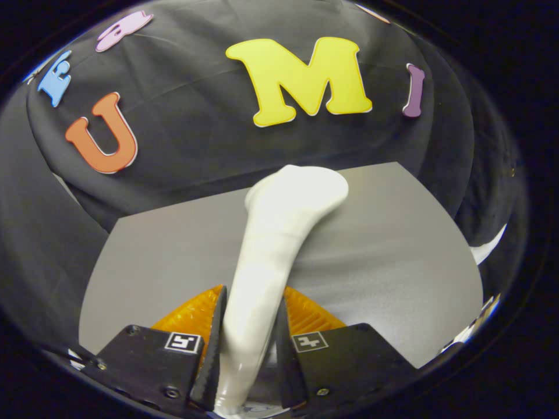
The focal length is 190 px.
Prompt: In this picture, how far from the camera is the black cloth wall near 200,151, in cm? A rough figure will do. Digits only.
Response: 52

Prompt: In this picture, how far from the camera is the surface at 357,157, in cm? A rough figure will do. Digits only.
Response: 58

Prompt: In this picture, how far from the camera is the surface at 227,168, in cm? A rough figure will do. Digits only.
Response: 58

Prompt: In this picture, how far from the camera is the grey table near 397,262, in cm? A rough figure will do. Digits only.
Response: 14

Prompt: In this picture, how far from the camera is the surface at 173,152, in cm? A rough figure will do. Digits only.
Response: 50

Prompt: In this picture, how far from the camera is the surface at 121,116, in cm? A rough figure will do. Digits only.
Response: 34

